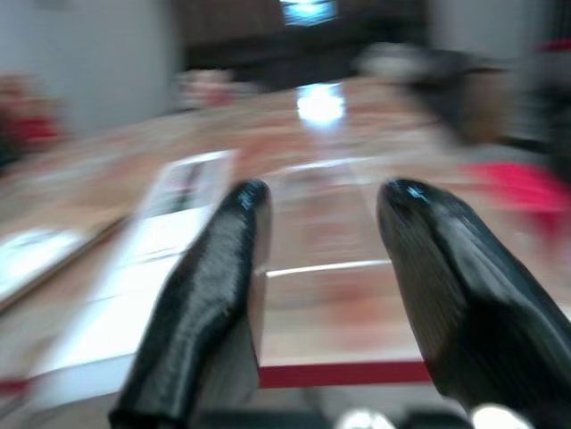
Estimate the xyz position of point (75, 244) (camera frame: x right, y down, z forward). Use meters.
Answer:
(-0.204, 0.033, 0.352)

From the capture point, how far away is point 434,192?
77 millimetres

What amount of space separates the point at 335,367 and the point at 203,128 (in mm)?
694

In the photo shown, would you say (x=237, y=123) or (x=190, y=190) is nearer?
(x=190, y=190)

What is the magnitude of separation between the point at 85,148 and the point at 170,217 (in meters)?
0.704

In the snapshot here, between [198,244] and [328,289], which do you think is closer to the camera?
[198,244]

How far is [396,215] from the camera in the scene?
0.280ft

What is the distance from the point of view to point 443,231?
0.066 meters

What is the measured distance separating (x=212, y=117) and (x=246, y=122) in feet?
0.474

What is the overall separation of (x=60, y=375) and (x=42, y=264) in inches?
6.34

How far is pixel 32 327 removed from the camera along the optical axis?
10.45 inches

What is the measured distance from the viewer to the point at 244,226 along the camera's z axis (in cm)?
7.0

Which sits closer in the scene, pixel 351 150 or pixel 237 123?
pixel 351 150

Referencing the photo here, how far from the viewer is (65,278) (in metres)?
0.319

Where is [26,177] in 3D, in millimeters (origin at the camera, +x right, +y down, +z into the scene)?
(-540, -68, 753)

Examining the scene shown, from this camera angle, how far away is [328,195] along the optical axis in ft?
1.130

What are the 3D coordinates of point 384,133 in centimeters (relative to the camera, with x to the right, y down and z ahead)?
(13.1, -10.1, 47.6)

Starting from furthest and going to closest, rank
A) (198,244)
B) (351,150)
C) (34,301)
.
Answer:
1. (351,150)
2. (34,301)
3. (198,244)

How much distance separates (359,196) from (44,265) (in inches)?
11.56

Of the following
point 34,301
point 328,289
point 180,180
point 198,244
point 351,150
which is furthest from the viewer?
point 351,150

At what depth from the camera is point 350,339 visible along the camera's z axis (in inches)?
7.59

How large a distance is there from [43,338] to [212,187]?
17.4 cm

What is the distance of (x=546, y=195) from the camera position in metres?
0.826
